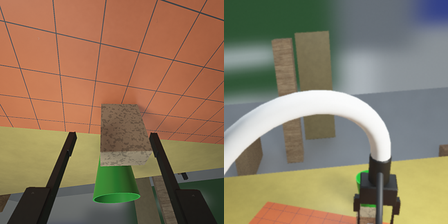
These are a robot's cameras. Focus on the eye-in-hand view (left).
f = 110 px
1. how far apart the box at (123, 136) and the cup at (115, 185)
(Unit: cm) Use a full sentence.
The 3D distance between the box at (123, 136) and the cup at (115, 185) comes to 11.1 cm.
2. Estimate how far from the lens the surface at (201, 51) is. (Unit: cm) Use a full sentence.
From the viewpoint of this photo, the surface at (201, 51) is 14.1 cm away.
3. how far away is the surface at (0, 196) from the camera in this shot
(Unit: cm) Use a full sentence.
The surface at (0, 196) is at a depth of 126.9 cm.
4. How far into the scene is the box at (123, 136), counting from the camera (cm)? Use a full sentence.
Looking through the camera, the box at (123, 136) is about 14.4 cm away.
